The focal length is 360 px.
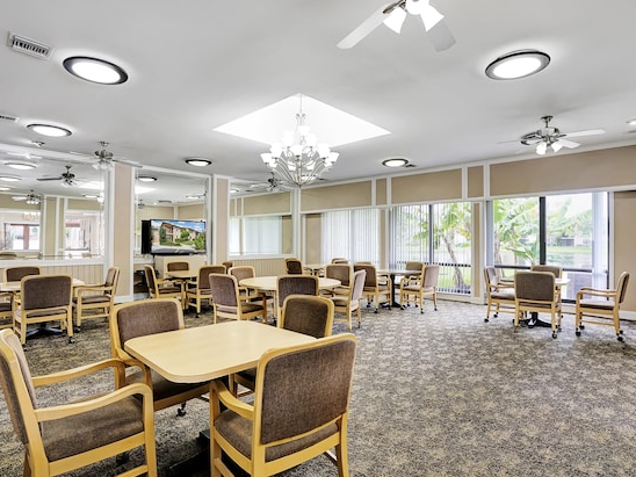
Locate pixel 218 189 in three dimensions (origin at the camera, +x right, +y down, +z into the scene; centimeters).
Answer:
(-234, -116, 867)

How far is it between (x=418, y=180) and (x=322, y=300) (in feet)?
20.0

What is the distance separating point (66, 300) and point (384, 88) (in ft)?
14.9

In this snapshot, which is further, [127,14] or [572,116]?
[572,116]

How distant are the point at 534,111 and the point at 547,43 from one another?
1.72 metres

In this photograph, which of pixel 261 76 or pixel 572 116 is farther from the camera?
pixel 572 116

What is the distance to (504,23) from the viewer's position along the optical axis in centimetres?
252

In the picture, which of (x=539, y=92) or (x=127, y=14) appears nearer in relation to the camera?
(x=127, y=14)

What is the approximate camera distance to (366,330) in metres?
5.06

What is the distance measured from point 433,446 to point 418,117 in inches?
147

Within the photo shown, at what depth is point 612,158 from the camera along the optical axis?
5391 millimetres

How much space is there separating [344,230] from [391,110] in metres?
5.19

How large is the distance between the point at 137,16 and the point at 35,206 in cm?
1146

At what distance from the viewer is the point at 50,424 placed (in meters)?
1.68

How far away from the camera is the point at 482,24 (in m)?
2.54

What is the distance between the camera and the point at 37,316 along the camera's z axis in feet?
14.6

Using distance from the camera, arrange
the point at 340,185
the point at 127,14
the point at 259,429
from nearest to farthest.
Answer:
the point at 259,429, the point at 127,14, the point at 340,185

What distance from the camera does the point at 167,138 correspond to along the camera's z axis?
562 centimetres

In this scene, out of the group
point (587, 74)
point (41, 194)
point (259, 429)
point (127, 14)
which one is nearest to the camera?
point (259, 429)

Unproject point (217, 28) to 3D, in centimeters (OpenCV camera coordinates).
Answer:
(-73, -155, 268)

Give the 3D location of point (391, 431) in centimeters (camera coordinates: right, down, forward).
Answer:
(50, 129, 239)

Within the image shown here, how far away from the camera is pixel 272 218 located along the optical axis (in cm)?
1062

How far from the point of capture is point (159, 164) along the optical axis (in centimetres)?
759
